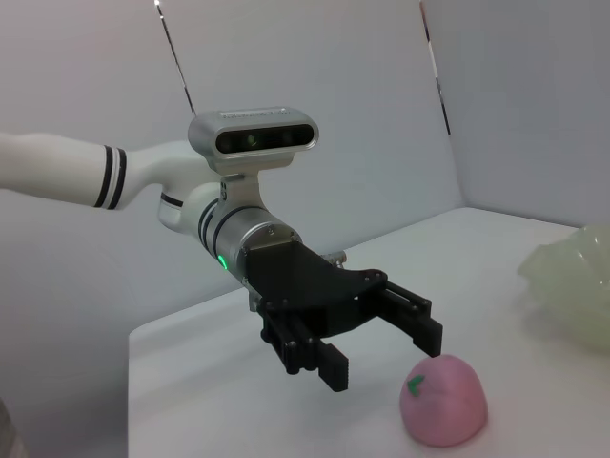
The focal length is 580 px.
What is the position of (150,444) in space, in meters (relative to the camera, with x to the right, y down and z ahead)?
(-0.150, 0.199, 0.541)

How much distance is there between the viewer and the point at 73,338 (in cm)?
87.9

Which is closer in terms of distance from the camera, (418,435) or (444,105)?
(418,435)

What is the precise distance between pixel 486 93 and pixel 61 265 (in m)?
0.68

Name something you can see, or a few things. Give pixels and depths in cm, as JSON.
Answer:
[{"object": "pink peach", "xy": [443, 399], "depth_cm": 42.2}]

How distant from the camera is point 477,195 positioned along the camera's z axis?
3.218ft

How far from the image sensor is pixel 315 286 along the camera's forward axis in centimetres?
39.4

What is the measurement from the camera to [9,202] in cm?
81.8

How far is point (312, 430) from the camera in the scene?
485 millimetres

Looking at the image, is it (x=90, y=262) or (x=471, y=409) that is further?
(x=90, y=262)

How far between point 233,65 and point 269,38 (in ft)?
0.23

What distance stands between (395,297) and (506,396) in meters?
0.14

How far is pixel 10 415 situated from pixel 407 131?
76.9 cm

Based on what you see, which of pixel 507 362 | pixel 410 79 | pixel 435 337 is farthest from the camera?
pixel 410 79

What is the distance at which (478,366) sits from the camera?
50.7 centimetres

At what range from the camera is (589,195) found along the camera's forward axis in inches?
28.75

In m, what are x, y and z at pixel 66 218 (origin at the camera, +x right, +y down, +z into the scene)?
(-0.356, -0.016, 0.844)

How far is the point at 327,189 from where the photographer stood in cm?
96.1
